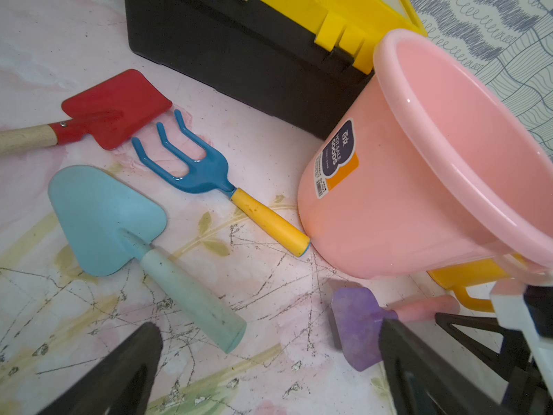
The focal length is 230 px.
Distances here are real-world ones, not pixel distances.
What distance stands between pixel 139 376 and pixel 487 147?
0.36 meters

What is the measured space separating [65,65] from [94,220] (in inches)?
7.34

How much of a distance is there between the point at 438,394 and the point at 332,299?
19.4 cm

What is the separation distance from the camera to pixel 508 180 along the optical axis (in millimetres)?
249

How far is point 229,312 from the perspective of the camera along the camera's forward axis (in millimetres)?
190

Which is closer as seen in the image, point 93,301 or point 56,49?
point 93,301

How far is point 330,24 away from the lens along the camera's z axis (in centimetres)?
24.3

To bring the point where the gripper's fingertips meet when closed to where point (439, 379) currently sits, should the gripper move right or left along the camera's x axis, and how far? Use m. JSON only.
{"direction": "right", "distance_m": 0.048}

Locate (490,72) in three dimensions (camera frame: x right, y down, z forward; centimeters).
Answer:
(46.4, -27.3, 50.9)

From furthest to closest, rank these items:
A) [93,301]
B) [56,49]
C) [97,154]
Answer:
[56,49], [97,154], [93,301]

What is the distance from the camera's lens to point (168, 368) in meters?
0.18

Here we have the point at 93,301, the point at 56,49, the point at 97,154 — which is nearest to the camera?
the point at 93,301

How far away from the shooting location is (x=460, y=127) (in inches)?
10.95

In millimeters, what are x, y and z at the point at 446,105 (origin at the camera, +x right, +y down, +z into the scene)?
(198, -112, 274)

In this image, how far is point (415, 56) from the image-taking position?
233mm

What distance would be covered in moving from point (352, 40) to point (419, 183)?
0.608ft

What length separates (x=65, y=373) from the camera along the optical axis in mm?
157

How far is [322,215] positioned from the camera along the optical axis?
246mm

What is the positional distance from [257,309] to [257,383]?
5.6cm

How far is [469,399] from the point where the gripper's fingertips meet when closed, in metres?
0.06

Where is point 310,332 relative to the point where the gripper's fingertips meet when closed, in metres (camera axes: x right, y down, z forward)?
(0.038, 0.074, 0.150)

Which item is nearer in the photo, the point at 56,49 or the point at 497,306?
the point at 497,306

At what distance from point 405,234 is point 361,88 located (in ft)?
0.65

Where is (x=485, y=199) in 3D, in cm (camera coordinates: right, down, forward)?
(11.2, -0.4, 12.8)

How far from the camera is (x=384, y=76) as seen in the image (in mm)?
156

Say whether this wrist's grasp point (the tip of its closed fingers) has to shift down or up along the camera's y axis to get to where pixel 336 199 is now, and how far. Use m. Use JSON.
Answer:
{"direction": "up", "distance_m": 0.056}

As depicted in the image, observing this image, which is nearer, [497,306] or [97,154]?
[497,306]
